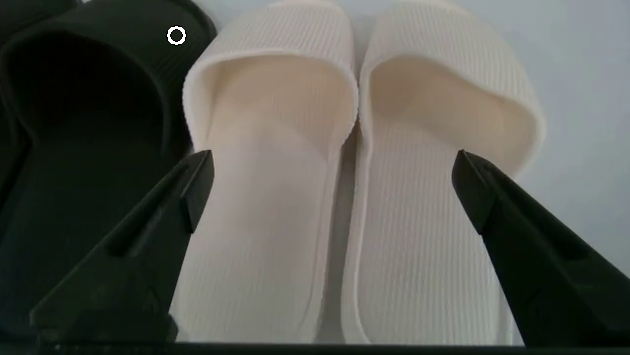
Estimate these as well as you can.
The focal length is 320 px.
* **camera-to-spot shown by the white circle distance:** 20.3 cm
